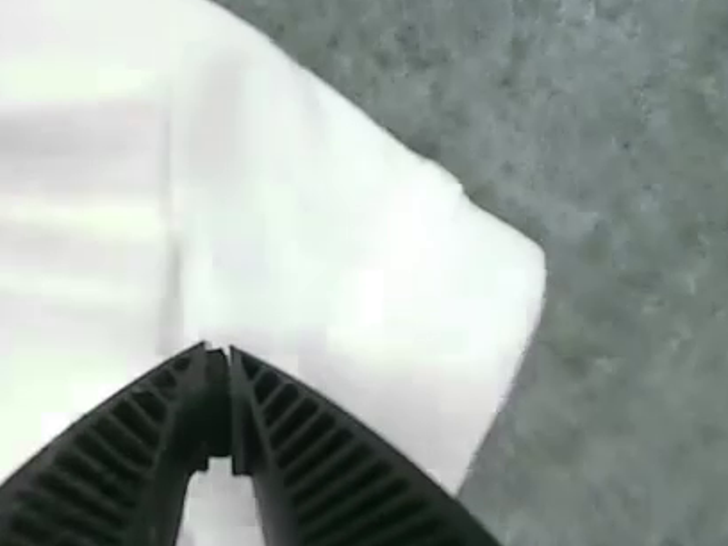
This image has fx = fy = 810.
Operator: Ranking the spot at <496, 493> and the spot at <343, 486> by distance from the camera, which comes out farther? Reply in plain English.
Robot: The spot at <496, 493> sits farther back.
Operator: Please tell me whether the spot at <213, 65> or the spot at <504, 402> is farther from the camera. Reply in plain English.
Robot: The spot at <504, 402> is further.
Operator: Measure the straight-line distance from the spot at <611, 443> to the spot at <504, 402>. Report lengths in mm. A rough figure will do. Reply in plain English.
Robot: About 26 mm apart.
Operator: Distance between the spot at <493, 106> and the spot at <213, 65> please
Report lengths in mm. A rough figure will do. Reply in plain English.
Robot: Estimated: 48 mm.
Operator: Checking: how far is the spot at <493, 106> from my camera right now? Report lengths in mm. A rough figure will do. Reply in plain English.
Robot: 142 mm, roughly.
